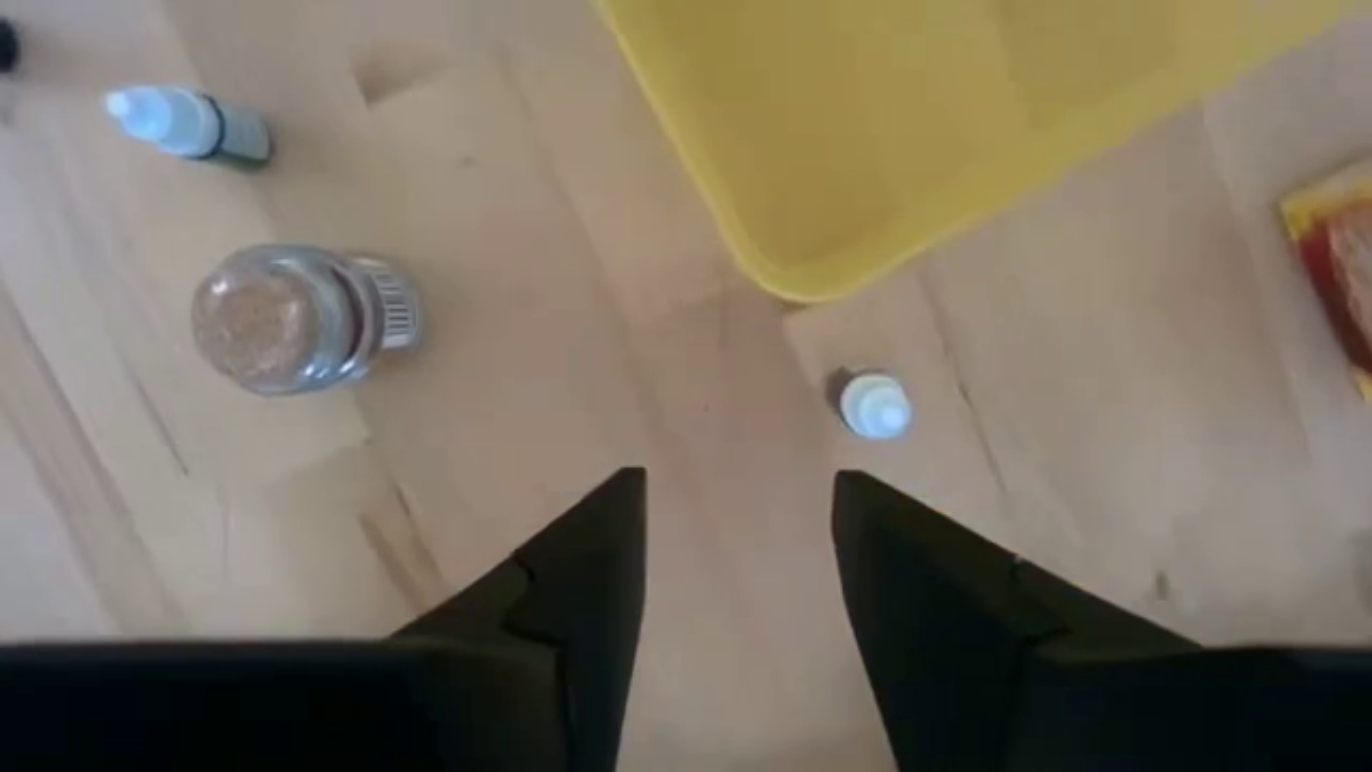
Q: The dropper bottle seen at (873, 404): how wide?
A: 0.018 metres
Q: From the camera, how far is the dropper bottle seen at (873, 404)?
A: 0.182 metres
